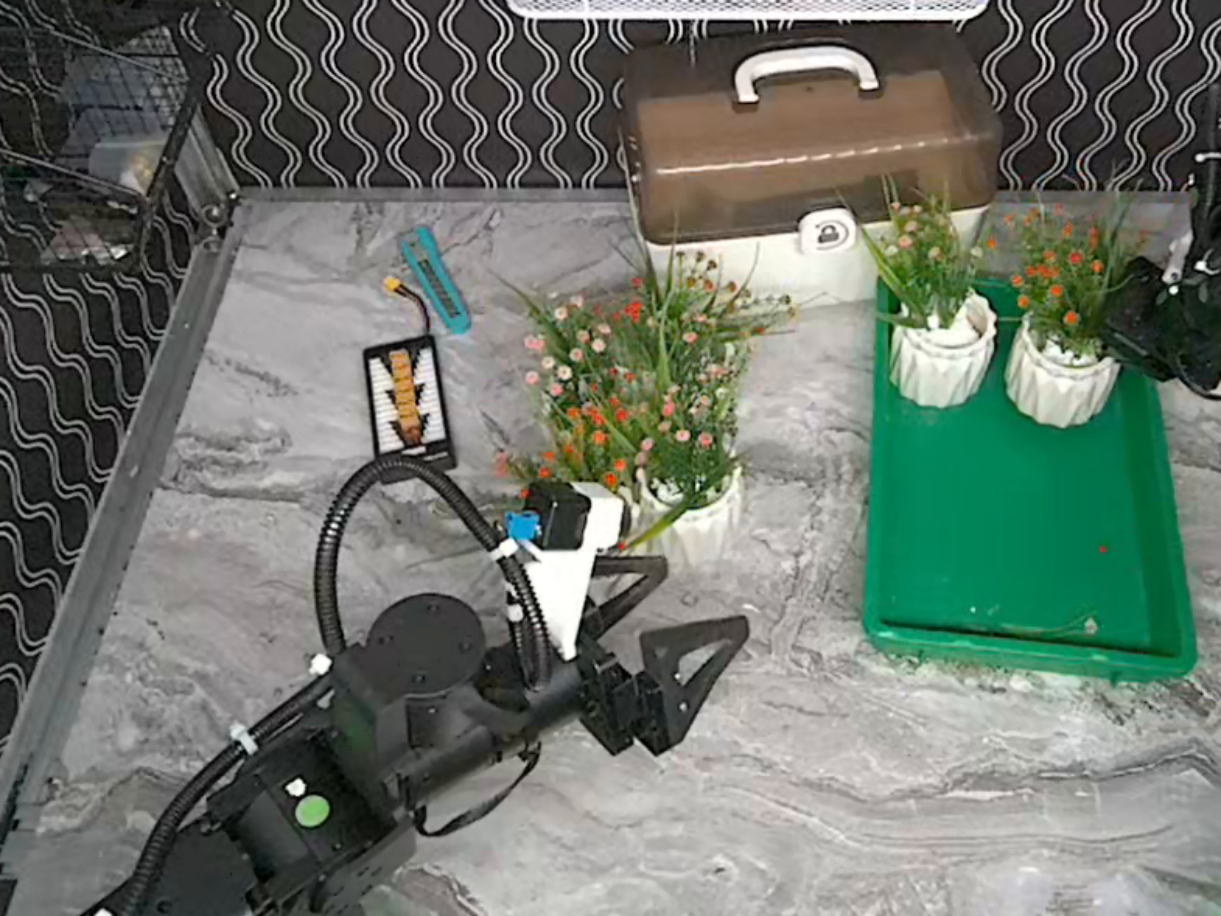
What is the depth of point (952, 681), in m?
0.90
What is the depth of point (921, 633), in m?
0.87
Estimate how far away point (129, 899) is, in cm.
51.9
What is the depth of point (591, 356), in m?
0.91
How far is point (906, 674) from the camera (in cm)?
90.7
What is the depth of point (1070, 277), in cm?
91.5
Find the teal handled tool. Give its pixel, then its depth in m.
(453, 302), 1.129 m
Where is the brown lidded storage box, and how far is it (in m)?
(773, 151), 0.968 m
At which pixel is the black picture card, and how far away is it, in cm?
(414, 433), 102.2 cm
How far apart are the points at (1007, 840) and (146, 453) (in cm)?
80.8
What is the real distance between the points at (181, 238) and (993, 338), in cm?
83.2
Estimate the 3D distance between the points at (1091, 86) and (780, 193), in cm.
35.5
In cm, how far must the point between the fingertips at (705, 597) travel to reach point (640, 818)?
22.8
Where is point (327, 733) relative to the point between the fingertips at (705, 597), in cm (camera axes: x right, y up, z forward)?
-20.0, -4.7, -10.2
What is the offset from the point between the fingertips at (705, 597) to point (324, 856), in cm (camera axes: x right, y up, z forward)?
-18.1, -8.3, -16.4
